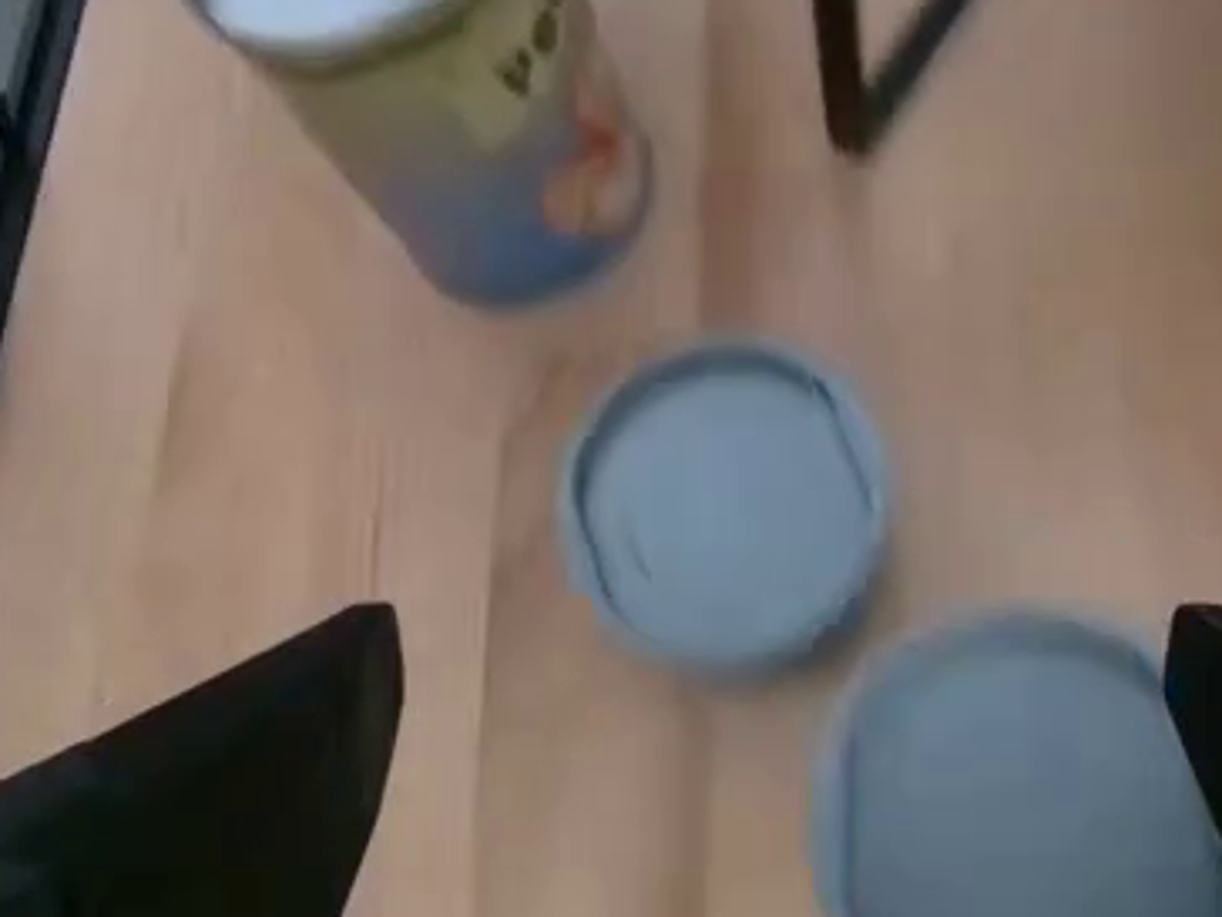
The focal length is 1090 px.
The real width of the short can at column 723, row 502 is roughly 62 mm.
